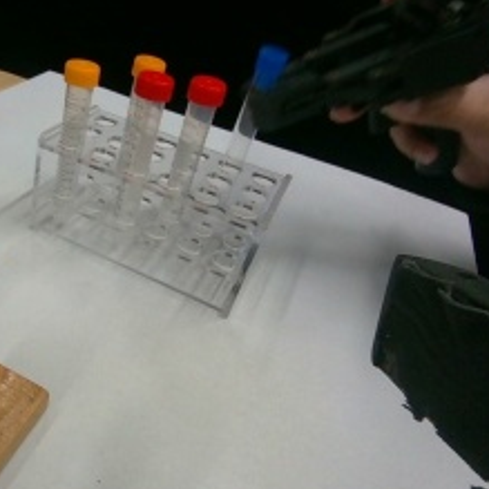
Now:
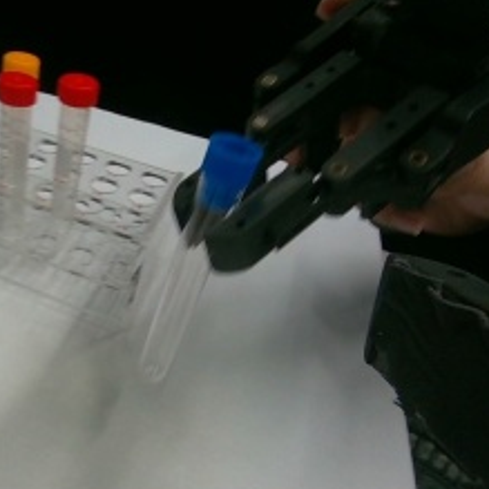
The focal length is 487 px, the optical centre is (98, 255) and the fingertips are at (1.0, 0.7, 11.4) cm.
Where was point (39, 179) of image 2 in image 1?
[157, 172]
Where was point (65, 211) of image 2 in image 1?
[178, 202]
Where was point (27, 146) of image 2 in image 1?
[153, 139]
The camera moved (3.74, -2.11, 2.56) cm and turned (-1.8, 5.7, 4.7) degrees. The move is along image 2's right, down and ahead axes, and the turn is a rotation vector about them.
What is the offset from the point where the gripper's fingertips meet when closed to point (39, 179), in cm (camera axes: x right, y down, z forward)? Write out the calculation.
Match in image 1: (157, 172)
Lens distortion: small
Corrected for the turn = (157, 172) rotated by (1.8, -5.7, -4.7) degrees = (101, 154)
Disparity in x = 101 - 39 = 62 px
Pixels from centre = 101 - 98 = 3 px
Depth = (focal length * move right - pixels from centre * move ahead) / disparity = (487 * 3.74 - 3 * 2.56) / 62 = (1821.38 - 7.68) / 62 = 1813.7 / 62 = 29.3 cm
Right of the camera = (x - centre x) * depth / focal length = (39 - 98) * 29.3 / 487 = -3.5 cm
Down from the camera = (y - centre y) * depth / focal length = (179 - 255) * 29.3 / 487 = -4.6 cm
From the fingertips = (right, down, depth) - fingertips = (-3.5, -4.6, 29.3) - (1.0, 0.7, 11.4) = (-4.5, -5.3, 17.9) cm
Between the fingers? no
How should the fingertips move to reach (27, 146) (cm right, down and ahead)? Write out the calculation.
Match in image 1: (153, 139)
Lens distortion: small
Corrected for the turn = (153, 139) rotated by (1.8, -5.7, -4.7) degrees = (94, 121)
Disparity in x = 94 - 27 = 67 px
Pixels from centre = 94 - 98 = -4 px
Depth = (focal length * move right - pixels from centre * move ahead) / disparity = (487 * 3.74 - (-4) * 2.56) / 67 = (1821.38 - (-10.24)) / 67 = 1831.62 / 67 = 27.3 cm
Right of the camera = (x - centre x) * depth / focal length = (27 - 98) * 27.3 / 487 = -4.0 cm
Down from the camera = (y - centre y) * depth / focal length = (146 - 255) * 27.3 / 487 = -6.1 cm
From the fingertips = (right, down, depth) - fingertips = (-4.0, -6.1, 27.3) - (1.0, 0.7, 11.4) = (-5.0, -6.8, 15.9) cm
Between the fingers? no
